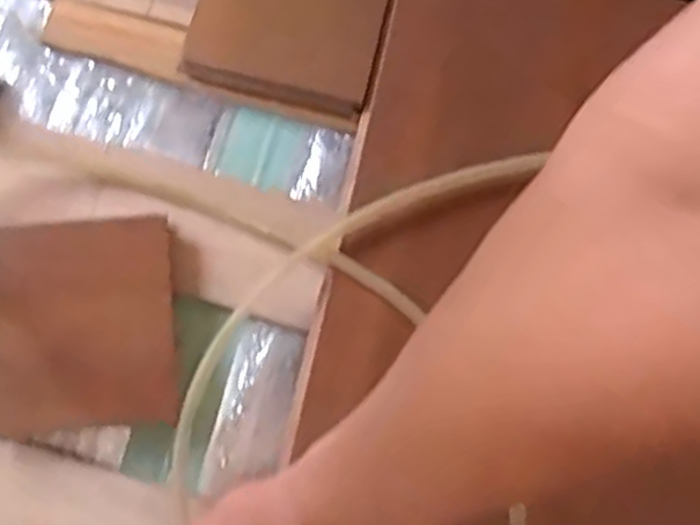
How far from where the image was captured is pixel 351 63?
54.6 cm

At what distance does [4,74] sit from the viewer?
1.710 feet

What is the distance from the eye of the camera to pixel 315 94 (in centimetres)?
53.7

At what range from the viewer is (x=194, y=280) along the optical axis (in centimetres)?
50.2

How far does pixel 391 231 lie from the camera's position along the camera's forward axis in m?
0.506

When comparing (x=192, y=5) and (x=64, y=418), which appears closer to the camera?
(x=64, y=418)

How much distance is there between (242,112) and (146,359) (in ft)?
0.610

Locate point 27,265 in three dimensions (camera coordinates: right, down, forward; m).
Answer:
(-0.195, 0.002, 0.460)

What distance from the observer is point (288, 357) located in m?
0.501

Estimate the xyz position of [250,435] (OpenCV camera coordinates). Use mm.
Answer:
(-61, 102, 486)

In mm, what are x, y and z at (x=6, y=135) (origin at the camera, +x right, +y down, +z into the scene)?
(-232, -85, 506)

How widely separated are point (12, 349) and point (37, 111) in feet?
0.575

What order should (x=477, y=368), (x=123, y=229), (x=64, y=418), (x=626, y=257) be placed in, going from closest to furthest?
1. (x=626, y=257)
2. (x=477, y=368)
3. (x=64, y=418)
4. (x=123, y=229)

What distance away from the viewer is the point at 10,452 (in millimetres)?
455

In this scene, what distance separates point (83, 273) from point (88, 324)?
0.033 meters

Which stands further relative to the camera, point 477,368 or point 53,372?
point 53,372

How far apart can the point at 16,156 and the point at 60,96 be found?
0.054 metres

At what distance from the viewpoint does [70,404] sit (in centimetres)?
43.5

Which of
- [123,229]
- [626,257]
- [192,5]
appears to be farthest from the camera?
[192,5]

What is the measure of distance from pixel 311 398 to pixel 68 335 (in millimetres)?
145

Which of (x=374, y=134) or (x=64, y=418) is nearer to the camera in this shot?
(x=64, y=418)

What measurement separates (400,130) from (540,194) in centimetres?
26.4

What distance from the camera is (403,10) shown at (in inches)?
21.83
